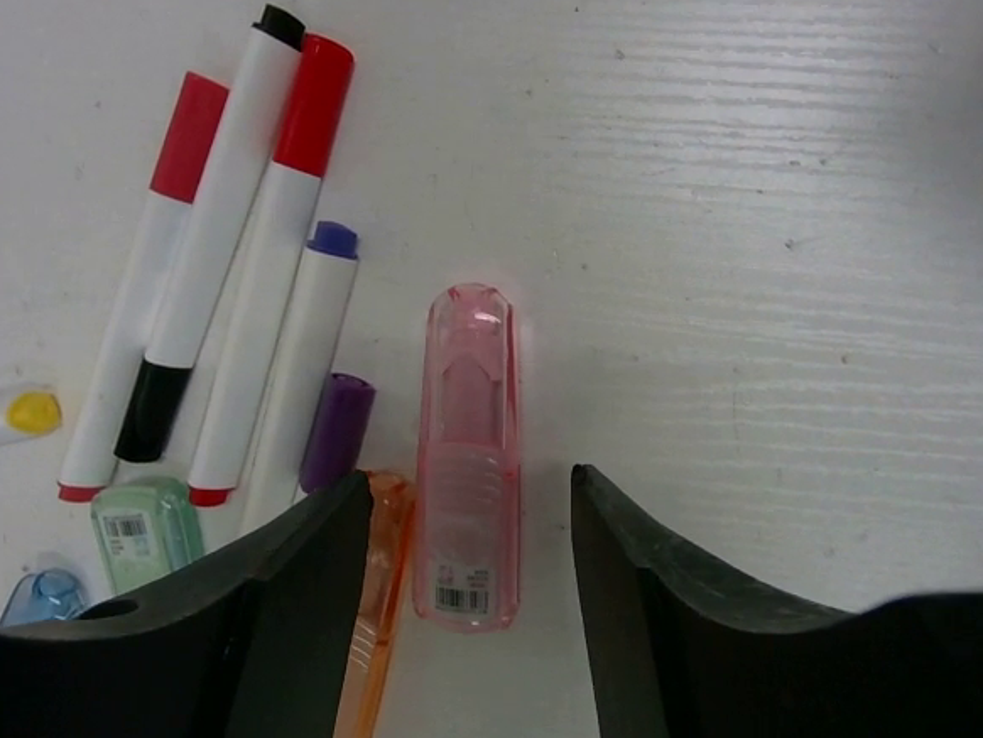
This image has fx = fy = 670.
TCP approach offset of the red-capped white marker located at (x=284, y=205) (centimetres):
5.7
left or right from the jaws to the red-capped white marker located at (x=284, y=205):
left
